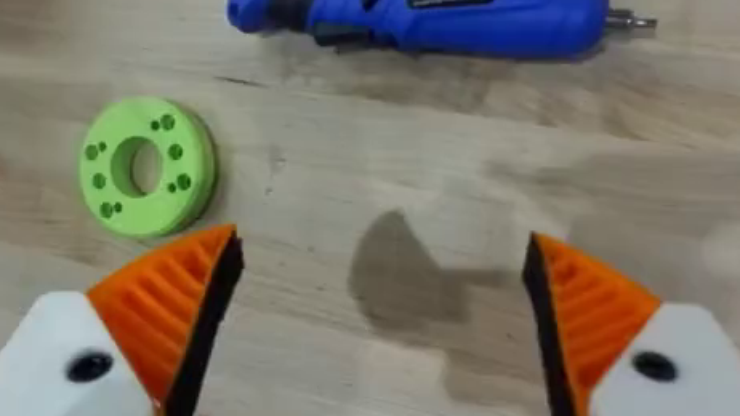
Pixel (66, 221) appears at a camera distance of 0.40 m.
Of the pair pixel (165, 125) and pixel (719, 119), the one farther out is pixel (165, 125).
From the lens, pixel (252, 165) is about 0.37 m away.
